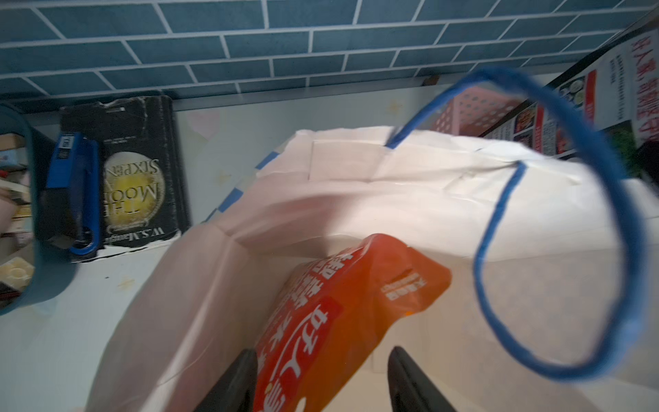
Determine how far the end effector tips are from the blue stapler at pixel x=69, y=199.

About 36.3 centimeters

hmm, the book at pixel x=145, y=212... left of my hand or right?

Left

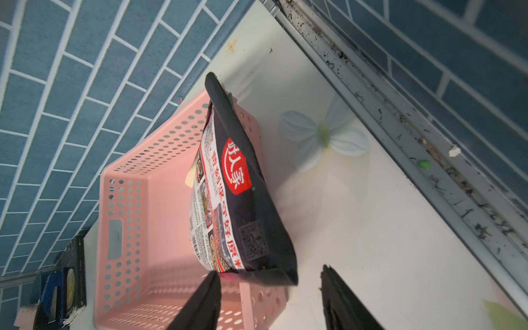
Determine how far the end effector tips are from the pink slotted basket at pixel x=151, y=272.

About 39.3 centimeters

